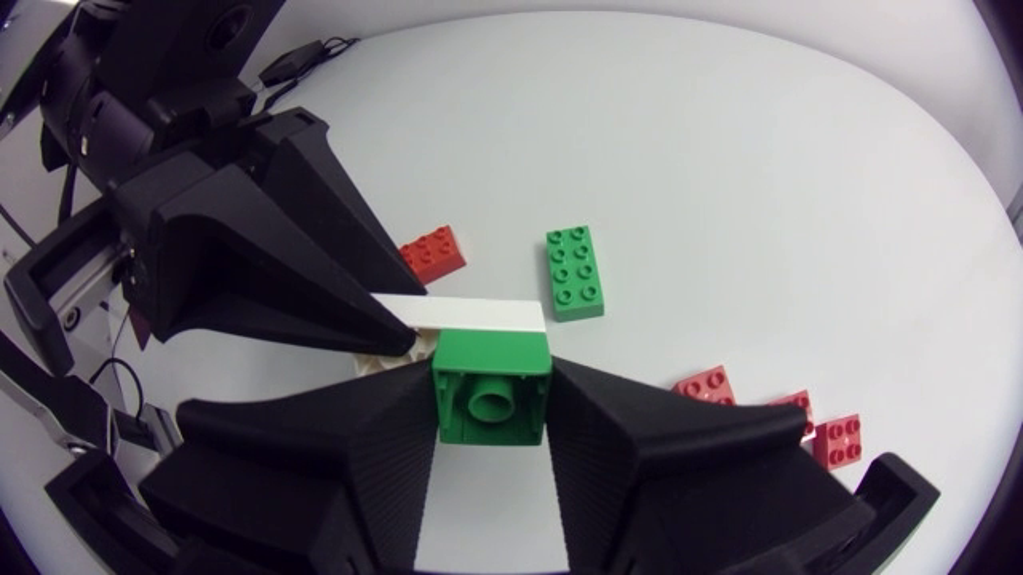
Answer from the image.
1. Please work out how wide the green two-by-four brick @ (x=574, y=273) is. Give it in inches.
1.2 inches
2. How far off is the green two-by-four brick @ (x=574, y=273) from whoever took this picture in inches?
9.3 inches
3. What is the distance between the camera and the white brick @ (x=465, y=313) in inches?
4.7 inches
